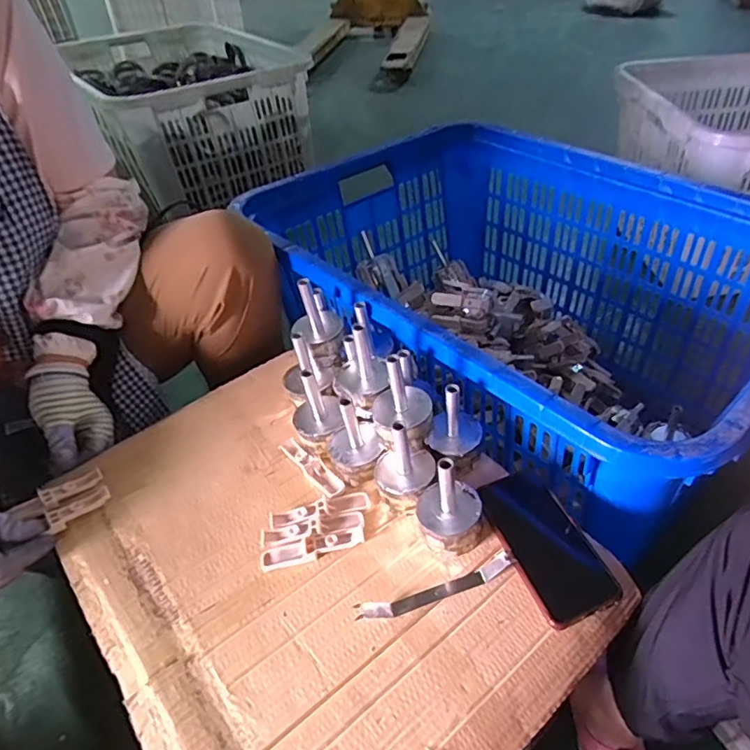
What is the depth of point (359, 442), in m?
0.546
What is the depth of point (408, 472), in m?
0.518
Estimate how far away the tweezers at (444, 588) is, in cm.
49.7
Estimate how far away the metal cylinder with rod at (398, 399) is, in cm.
55.0
